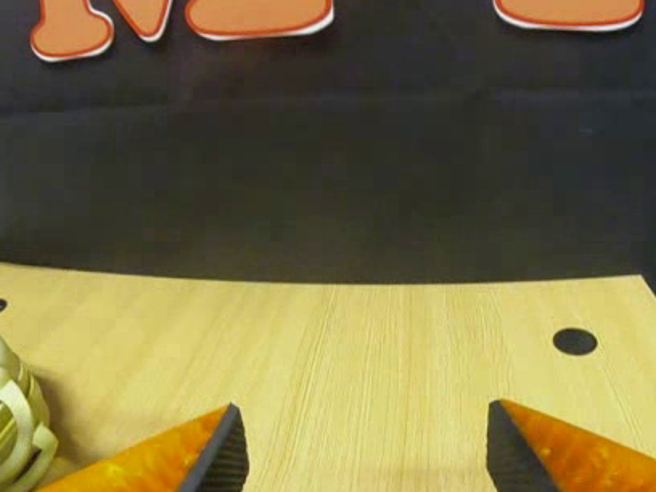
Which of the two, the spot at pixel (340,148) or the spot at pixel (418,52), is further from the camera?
It would be the spot at pixel (340,148).
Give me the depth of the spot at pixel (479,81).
The camera is 48.9cm from the spot at pixel (479,81).
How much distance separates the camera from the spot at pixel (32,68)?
The spot at pixel (32,68) sits about 51.5cm away.
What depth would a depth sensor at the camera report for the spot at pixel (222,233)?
Looks like 65.8cm.
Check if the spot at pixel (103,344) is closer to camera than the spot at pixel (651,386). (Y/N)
N.
